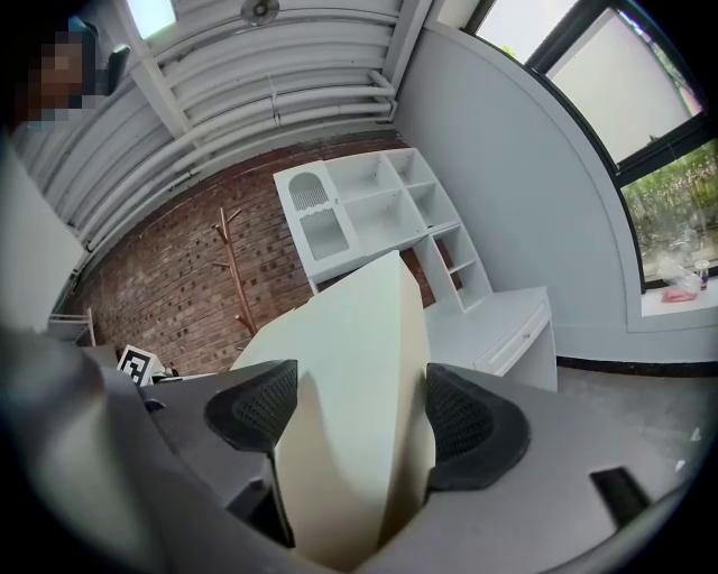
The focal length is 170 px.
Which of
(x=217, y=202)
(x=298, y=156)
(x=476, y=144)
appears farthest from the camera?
(x=298, y=156)

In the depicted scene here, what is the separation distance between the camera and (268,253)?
1.08 m

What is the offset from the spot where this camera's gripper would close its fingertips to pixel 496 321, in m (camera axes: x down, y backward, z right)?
(0.122, -0.536, 0.622)

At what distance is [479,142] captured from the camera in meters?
0.80

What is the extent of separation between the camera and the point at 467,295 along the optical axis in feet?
3.75

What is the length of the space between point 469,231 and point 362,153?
1.16 metres

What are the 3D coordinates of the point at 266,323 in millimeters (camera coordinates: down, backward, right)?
(266, -1012, -616)

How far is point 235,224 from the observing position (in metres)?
1.07

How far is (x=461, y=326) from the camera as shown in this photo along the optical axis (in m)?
0.78

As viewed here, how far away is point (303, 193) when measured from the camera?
2.841 ft

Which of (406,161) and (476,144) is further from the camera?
(406,161)

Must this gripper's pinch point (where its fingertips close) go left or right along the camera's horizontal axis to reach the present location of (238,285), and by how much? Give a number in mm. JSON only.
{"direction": "left", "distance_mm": 518}

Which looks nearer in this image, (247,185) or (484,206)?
(484,206)

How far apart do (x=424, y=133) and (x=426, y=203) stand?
2.368ft

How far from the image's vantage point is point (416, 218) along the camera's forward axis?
94.5cm

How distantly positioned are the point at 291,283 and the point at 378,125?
179.1cm

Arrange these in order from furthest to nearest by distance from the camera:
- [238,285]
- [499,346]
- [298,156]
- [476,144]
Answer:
[298,156] > [476,144] > [238,285] > [499,346]

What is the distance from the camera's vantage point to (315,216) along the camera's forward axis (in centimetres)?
83.7

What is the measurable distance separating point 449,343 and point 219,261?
1.51 m

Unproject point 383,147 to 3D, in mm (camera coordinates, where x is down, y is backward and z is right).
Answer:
(-1303, -1375, 214)

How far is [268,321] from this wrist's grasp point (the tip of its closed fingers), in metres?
1.11

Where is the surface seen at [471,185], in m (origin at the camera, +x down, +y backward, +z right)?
(-0.724, -1.032, 0.824)

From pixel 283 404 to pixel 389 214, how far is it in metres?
1.26

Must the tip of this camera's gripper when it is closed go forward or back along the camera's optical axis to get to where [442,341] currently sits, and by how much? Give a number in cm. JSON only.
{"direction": "forward", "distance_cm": 62.9}

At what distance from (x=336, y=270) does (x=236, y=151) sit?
1.35 metres

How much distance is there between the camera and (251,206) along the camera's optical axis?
1.10 m

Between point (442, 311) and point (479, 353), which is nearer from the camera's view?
point (479, 353)
